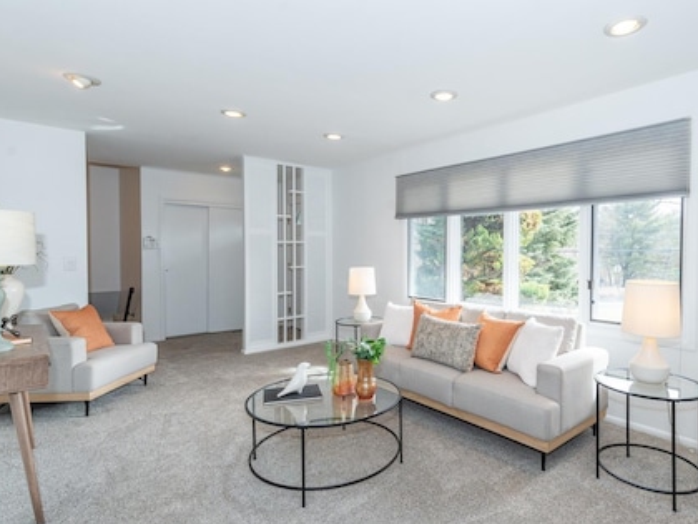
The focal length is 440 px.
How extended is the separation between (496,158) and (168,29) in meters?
2.52

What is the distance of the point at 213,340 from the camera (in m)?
6.25

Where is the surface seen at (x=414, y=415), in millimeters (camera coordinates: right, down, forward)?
(509, 1134, 3237)

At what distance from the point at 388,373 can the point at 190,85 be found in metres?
2.45

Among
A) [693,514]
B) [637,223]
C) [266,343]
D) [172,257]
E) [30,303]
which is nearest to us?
[693,514]

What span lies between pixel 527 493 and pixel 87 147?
17.1ft

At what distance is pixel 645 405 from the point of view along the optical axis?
263 cm

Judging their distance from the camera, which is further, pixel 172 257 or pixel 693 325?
pixel 172 257

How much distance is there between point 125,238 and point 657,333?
6.32 metres

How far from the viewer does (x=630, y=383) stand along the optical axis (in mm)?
2201

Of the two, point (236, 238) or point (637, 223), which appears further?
point (236, 238)

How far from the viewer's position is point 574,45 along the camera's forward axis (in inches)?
84.3

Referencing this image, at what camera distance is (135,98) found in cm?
347

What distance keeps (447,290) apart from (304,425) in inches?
92.8

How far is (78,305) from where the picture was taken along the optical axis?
468 cm

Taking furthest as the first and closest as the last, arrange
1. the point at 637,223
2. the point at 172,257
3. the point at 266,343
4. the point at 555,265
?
the point at 172,257 > the point at 266,343 > the point at 555,265 > the point at 637,223

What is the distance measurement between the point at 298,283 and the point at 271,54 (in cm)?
361

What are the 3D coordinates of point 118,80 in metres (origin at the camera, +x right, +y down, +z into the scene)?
(-1.43, -1.17, 3.11)

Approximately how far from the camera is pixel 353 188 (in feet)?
18.2

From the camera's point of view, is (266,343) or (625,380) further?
(266,343)

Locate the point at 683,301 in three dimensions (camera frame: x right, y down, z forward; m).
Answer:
(2.07, 0.25, 2.42)

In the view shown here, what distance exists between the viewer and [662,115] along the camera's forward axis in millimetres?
2497

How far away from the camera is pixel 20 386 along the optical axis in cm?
217
